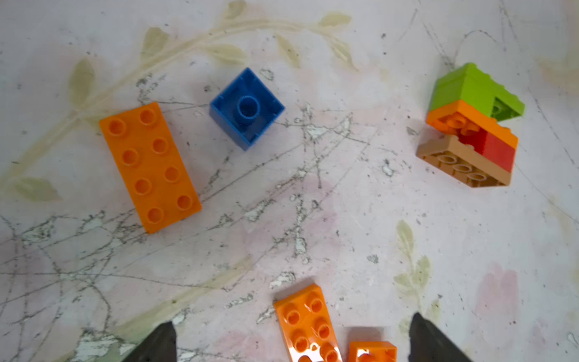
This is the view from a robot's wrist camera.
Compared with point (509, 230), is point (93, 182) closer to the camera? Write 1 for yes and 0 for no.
1

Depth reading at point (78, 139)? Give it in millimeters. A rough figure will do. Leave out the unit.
157

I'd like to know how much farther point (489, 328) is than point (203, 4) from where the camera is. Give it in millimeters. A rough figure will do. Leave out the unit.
52

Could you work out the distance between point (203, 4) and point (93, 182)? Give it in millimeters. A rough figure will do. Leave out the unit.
122

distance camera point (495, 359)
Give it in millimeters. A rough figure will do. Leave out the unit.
234

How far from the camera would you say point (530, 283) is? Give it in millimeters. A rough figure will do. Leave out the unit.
253

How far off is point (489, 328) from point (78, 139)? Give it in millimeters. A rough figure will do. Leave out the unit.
325

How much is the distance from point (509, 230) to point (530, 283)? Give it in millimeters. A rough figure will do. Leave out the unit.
50

